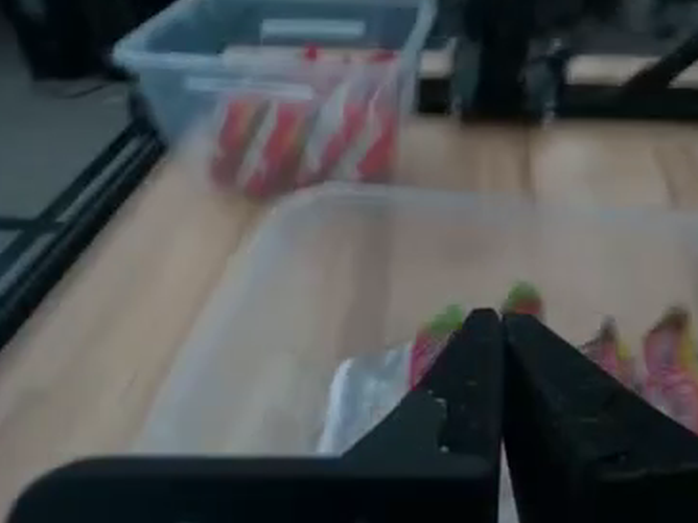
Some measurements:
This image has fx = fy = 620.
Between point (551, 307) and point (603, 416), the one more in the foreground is point (603, 416).
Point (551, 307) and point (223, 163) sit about 32.4 centimeters from each other.
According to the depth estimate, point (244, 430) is 41.3 centimeters from the camera.
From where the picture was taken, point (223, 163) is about 59.3 centimeters away.
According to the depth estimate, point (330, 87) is 50.5 centimeters from the camera.
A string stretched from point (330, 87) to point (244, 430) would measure 26.9 centimeters.
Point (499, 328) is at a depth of 9.5 centimeters.
